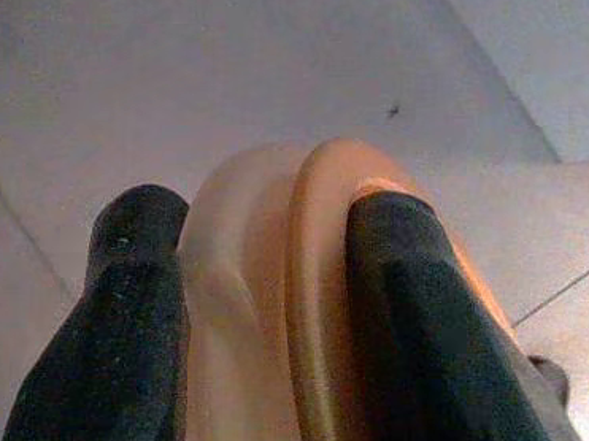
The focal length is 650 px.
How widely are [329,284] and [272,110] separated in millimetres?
607

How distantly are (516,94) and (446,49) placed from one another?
0.083 m

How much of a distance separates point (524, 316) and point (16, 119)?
0.571 metres

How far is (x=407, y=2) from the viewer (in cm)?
67.5

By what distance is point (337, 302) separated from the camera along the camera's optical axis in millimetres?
75

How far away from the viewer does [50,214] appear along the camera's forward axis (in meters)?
0.671

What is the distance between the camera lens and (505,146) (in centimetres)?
69.0

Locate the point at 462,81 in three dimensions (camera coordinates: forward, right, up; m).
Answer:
(0.682, 0.170, 0.143)

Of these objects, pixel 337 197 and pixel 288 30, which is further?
pixel 288 30

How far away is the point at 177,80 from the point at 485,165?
0.330 meters

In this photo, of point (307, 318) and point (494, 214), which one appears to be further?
point (494, 214)

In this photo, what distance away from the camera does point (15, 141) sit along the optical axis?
2.172ft

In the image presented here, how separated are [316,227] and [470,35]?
0.649 metres

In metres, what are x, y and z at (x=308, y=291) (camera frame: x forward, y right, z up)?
(0.075, 0.001, -0.008)

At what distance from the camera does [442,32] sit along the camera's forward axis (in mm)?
678

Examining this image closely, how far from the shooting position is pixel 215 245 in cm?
8.0

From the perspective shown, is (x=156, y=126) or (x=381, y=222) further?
(x=156, y=126)

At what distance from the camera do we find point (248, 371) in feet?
0.245

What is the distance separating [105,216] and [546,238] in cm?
67.4

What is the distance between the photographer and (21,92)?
2.160 feet

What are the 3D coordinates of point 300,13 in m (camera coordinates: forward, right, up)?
(0.670, 0.006, 0.215)
